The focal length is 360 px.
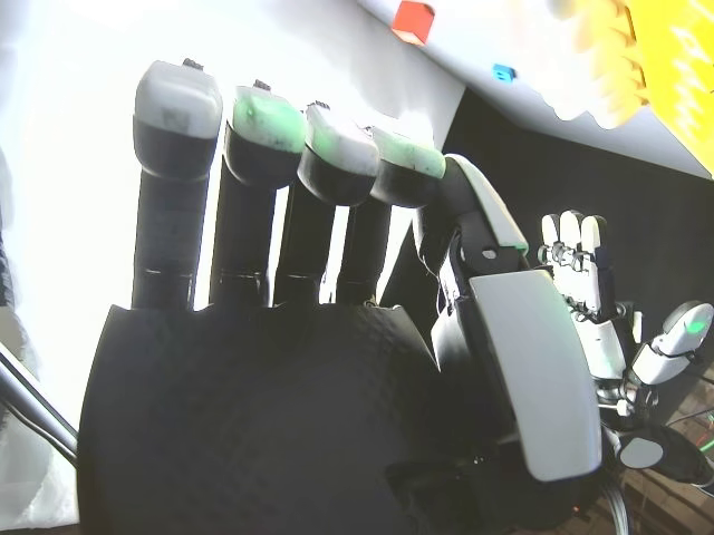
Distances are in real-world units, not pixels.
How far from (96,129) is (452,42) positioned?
44.7cm

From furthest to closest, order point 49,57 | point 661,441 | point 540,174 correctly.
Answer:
point 540,174 > point 661,441 > point 49,57

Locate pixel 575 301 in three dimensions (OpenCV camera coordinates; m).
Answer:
(0.228, 0.015, 0.369)

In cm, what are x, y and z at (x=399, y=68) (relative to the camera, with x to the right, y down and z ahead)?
(6.6, -35.3, 56.3)

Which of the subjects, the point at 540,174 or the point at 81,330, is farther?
the point at 540,174

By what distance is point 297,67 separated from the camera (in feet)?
1.465

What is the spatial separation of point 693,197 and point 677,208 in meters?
0.036

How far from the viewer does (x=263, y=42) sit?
0.406 metres

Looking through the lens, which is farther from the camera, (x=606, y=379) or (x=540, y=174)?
(x=540, y=174)

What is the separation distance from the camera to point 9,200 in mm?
312

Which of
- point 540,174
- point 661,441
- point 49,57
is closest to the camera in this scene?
point 49,57

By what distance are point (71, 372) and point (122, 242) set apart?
0.171m

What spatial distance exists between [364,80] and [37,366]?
565mm

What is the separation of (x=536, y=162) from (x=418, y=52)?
0.450 meters

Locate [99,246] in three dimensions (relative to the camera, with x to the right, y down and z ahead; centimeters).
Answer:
(-28.4, -4.4, 37.8)

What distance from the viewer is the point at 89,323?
40.1cm

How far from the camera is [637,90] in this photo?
1.039ft

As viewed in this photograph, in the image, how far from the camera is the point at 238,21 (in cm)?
37.9

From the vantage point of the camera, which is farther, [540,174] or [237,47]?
[540,174]

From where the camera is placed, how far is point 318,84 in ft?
1.564

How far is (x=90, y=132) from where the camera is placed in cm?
33.3

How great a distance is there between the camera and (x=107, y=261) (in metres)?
0.389

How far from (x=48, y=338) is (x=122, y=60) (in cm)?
30.4
